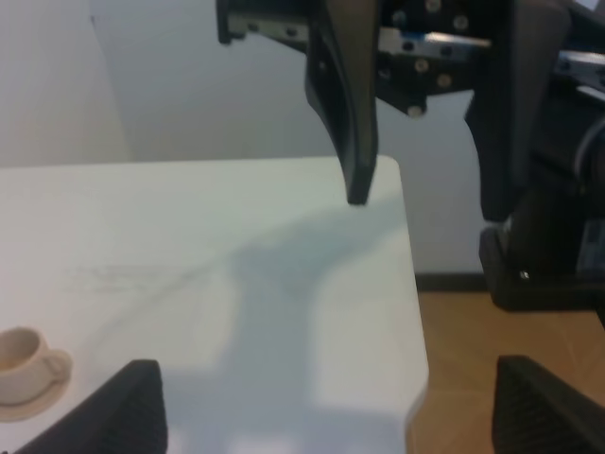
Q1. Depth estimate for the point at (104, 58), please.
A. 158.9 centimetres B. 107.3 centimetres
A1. B

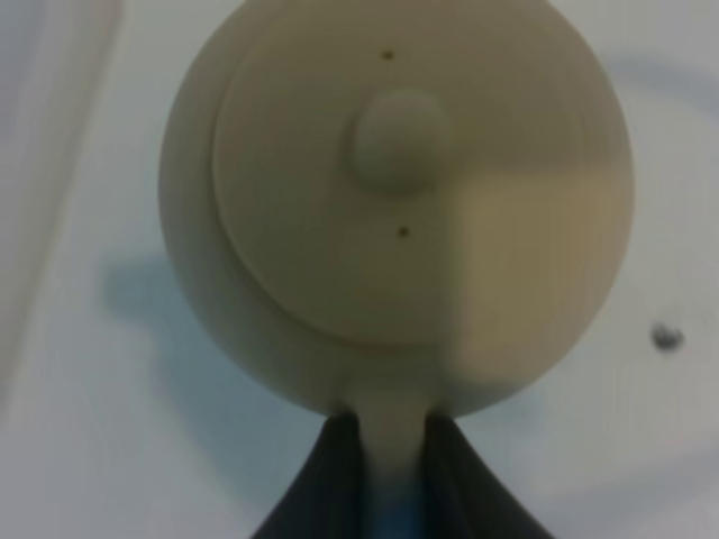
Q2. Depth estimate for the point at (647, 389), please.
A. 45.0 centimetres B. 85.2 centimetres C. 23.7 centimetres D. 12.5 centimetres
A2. C

